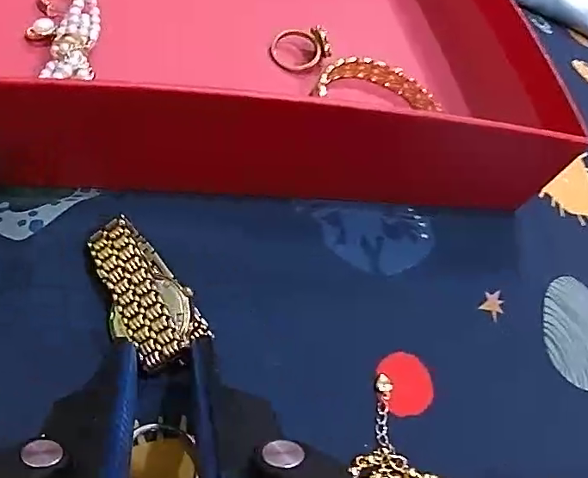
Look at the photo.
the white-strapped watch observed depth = not in frame
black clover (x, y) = not in the image
red tray position in the image = (205, 164)
the gold watch depth value = 132 mm
